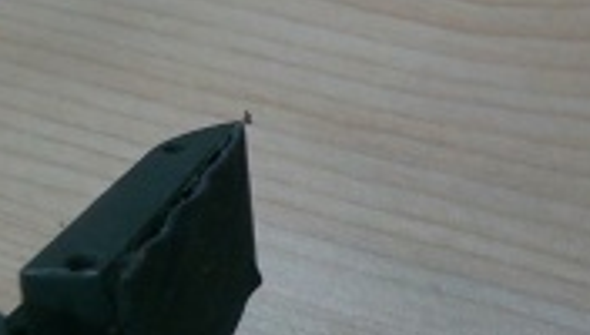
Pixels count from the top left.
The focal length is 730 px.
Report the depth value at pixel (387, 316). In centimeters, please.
It's about 12.2 centimeters away.
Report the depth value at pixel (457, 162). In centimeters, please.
It's about 13.5 centimeters away.
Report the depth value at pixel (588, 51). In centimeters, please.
It's about 14.1 centimeters away.
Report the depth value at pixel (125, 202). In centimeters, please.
It's about 7.9 centimeters away.
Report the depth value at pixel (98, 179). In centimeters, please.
It's about 15.2 centimeters away.
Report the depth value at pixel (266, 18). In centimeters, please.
It's about 16.5 centimeters away.
